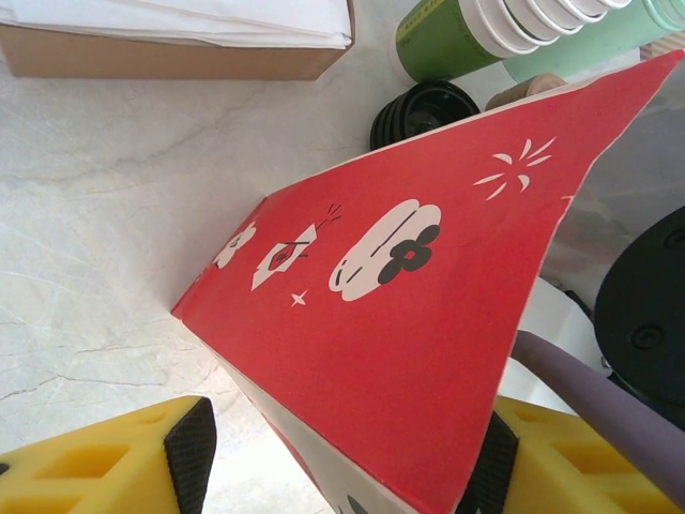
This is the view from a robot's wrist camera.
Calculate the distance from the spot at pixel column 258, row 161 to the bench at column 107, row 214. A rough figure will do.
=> 0.11m
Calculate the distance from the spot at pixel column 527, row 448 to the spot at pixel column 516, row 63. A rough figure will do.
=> 0.48m
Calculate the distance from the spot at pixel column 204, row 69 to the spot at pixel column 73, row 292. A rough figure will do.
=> 0.17m
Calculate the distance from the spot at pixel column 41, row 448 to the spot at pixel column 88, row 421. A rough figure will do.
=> 0.23m
